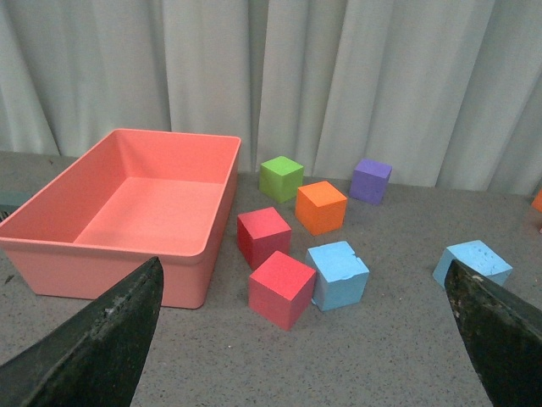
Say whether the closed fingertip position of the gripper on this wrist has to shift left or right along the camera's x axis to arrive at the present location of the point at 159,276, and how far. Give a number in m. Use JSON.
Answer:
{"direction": "left", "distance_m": 0.042}

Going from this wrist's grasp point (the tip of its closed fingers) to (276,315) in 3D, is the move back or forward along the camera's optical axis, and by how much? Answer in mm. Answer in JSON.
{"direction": "forward", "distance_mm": 300}

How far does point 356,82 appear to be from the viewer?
0.602m

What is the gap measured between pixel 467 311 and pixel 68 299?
1.523ft

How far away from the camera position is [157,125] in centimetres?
69.9

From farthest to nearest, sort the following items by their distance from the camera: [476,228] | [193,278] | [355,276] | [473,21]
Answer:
[476,228]
[473,21]
[355,276]
[193,278]

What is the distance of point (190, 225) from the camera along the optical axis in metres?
0.564

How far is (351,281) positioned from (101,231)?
394 mm

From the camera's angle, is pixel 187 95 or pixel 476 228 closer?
pixel 476 228

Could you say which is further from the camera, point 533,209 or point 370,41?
point 533,209

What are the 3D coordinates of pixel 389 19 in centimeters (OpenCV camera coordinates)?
(19.4, -30.8, 54.8)

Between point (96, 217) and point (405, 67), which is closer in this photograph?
point (96, 217)

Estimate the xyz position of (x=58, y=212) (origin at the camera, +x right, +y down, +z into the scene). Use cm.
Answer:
(-29.6, 0.6, 46.8)

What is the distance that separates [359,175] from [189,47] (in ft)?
1.286

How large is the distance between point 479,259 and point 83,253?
0.488 m

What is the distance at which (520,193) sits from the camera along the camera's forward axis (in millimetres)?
729

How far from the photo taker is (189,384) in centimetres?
34.5

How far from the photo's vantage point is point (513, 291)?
1.589 ft

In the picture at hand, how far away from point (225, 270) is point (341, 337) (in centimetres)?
18.3

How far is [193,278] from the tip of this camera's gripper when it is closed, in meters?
0.303

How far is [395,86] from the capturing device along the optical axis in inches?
24.54

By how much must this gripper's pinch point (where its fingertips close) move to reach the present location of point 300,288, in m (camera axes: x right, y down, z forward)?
(0.024, 0.073, 0.285)

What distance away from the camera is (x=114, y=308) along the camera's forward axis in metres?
0.074

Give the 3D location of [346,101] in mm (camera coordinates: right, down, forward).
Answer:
(141, -198, 623)

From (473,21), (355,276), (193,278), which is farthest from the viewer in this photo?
(473,21)

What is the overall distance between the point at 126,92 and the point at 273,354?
21.60 inches

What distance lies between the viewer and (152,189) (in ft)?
2.123
